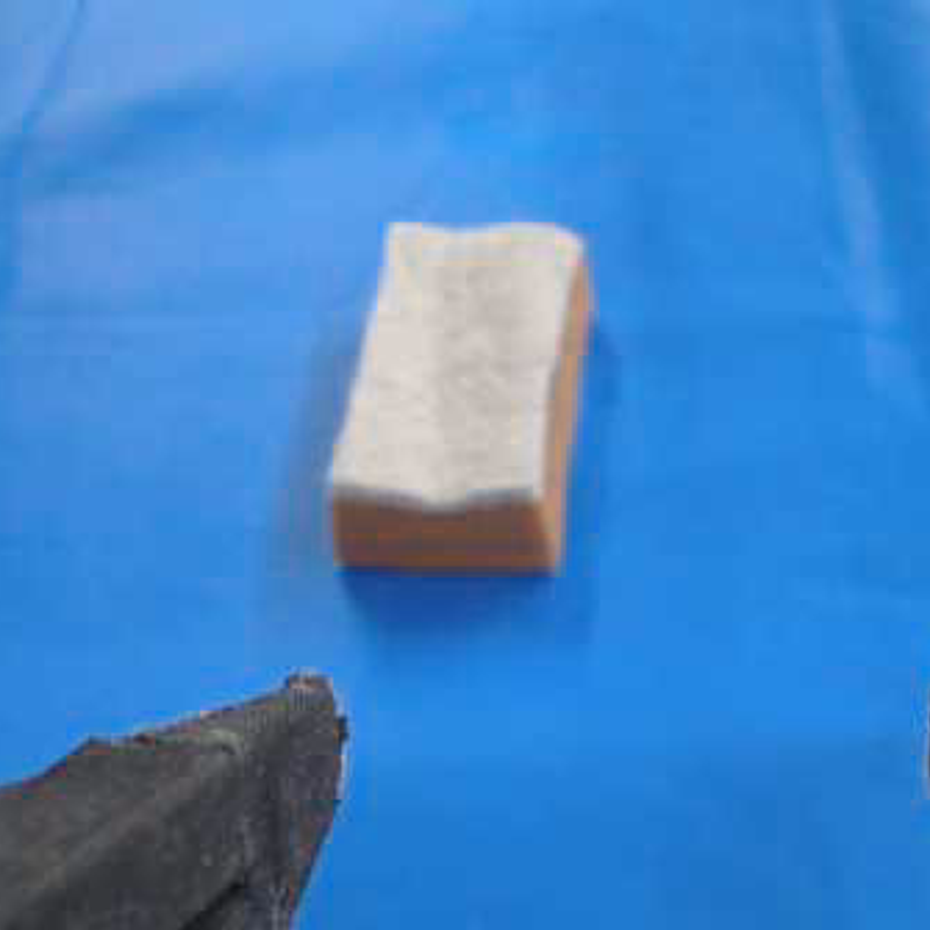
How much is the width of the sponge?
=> ~6.0 cm
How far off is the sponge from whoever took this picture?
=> ~44.2 cm
